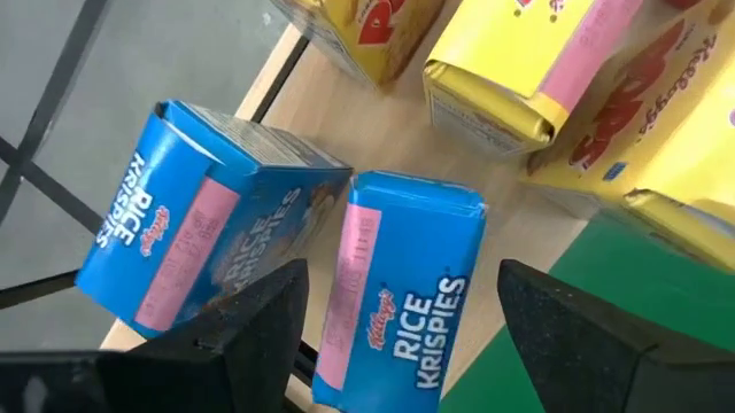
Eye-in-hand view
Of the surface at 420,72 and the surface at 84,220, the one in front from the camera's view is the surface at 420,72.
Taking depth into account, the surface at 178,21 and the surface at 338,348 are 1380 millimetres apart.
From where the picture was taken, the surface at 416,291 is about 107 millimetres away.
Looking at the surface at 663,335 and the surface at 178,21, the camera sits closer to the surface at 663,335.
The depth of the surface at 338,348 is 113 millimetres.
